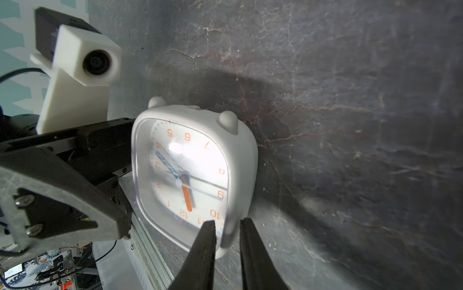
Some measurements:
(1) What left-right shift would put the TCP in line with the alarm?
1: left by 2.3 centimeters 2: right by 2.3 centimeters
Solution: 1
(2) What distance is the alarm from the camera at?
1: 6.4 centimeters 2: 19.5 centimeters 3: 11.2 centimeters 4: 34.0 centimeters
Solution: 3
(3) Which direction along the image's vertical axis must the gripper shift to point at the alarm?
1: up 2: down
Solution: 1
